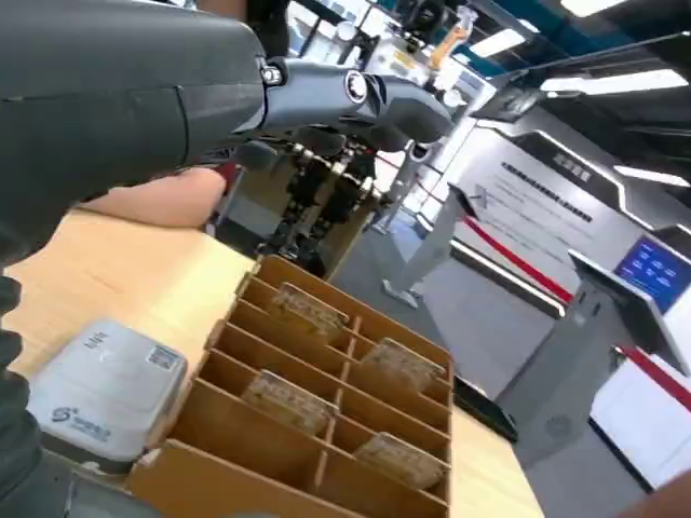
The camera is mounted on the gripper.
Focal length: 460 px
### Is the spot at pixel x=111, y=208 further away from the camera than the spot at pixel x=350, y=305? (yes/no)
Yes.

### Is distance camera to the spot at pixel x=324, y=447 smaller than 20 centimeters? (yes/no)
No.

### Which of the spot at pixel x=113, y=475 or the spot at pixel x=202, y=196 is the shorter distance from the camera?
The spot at pixel x=113, y=475.

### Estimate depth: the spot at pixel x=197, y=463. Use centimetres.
26.0 centimeters.

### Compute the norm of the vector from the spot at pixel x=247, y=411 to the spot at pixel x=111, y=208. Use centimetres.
44.5 centimeters.

